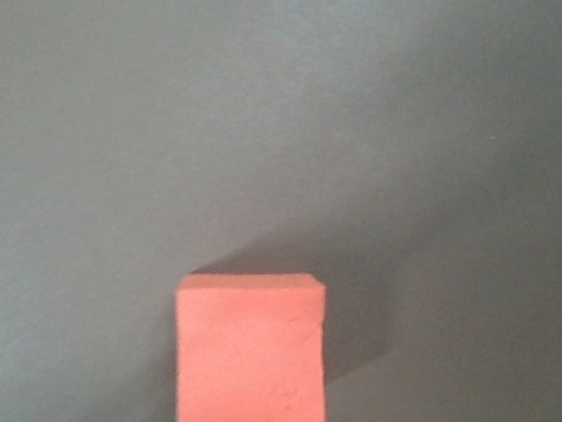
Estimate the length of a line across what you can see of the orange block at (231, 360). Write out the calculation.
True span ~ 5.6 cm
Edge pixels: (177, 360), (322, 360)
Apparent span = 322 - 177 = 145 px
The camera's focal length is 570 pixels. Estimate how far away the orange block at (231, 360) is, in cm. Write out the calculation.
Distance from the camera = focal length * true span / apparent span = 570 * 5.6 / 145 = 22.0 cm
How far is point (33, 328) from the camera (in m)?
0.265
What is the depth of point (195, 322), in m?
0.219
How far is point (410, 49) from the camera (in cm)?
27.6
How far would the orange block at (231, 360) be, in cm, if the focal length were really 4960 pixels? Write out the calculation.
Distance from the camera = focal length * true span / apparent span = 4960 * 5.6 / 145 = 191.6 cm
